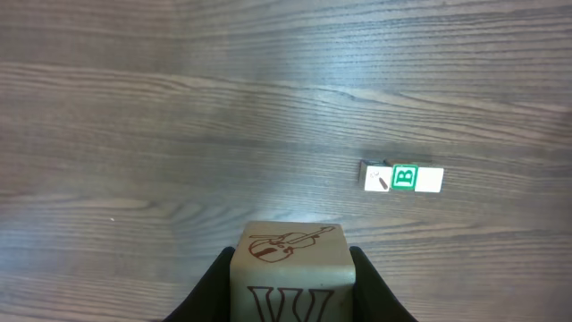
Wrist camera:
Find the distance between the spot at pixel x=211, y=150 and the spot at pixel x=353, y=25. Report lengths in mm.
About 223 millimetres.

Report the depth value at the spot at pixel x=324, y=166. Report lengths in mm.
The depth is 367 millimetres.

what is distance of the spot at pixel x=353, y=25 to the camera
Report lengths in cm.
The spot at pixel x=353, y=25 sits about 33 centimetres away.

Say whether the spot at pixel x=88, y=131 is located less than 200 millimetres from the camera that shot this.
No

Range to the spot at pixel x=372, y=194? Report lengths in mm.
Around 377 millimetres.

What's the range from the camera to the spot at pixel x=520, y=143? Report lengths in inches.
I'd estimate 14 inches.

